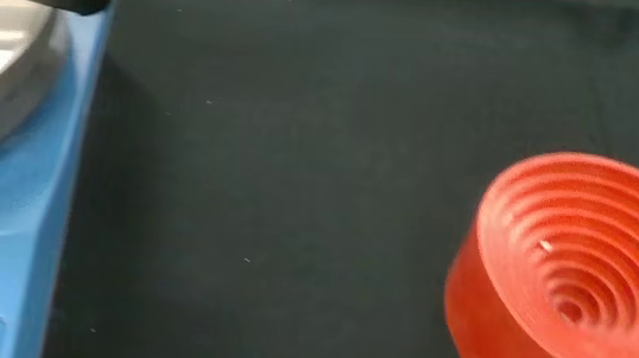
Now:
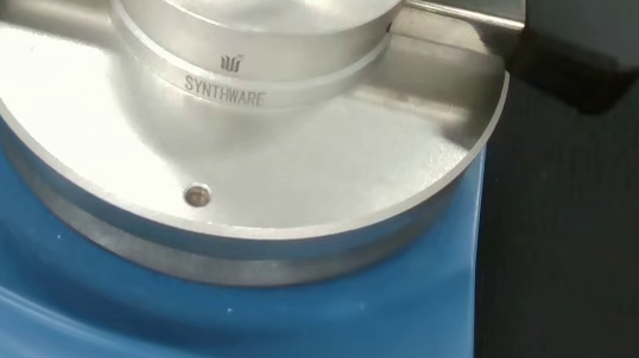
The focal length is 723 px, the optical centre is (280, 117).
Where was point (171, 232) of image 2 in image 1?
out of view
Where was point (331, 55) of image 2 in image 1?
out of view
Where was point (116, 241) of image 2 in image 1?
out of view
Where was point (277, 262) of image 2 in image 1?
out of view
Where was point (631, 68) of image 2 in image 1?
out of view
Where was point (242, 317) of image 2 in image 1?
out of view
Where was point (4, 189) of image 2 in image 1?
out of view
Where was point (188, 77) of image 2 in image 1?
out of view
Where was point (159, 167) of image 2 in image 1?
out of view
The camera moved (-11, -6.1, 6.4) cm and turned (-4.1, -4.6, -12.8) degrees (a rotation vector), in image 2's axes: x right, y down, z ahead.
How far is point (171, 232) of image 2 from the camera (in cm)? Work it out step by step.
Same point in image 1: out of view, so can't triangulate
Depth ~ 16.0 cm
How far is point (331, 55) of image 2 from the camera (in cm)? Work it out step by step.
Same point in image 1: out of view, so can't triangulate
Depth ~ 16.7 cm
